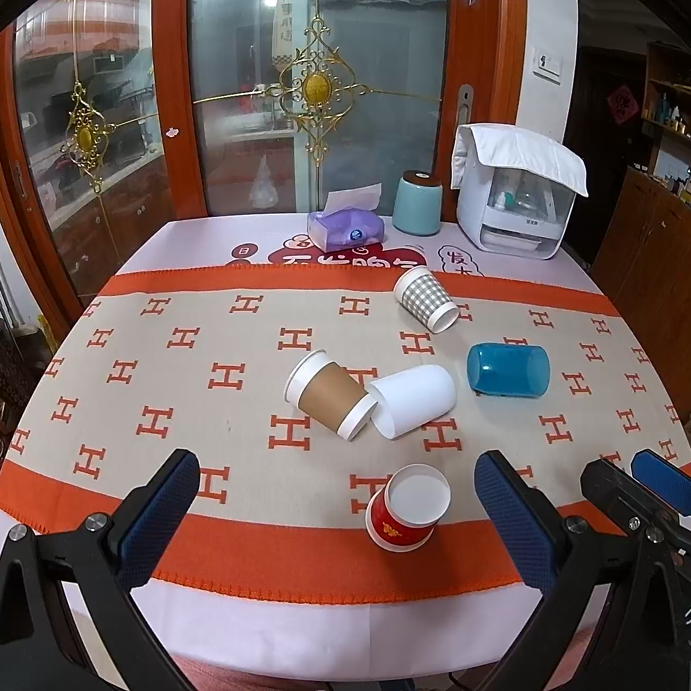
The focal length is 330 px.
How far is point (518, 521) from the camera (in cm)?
7.6
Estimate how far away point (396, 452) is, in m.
0.342
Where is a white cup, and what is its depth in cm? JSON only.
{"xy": [415, 400], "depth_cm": 33.1}
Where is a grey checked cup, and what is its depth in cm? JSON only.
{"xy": [426, 299], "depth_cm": 44.5}
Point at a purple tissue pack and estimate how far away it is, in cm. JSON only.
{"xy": [344, 226], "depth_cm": 60.3}
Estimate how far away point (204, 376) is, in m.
0.410
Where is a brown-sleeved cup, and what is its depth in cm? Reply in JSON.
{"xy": [330, 395], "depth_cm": 32.5}
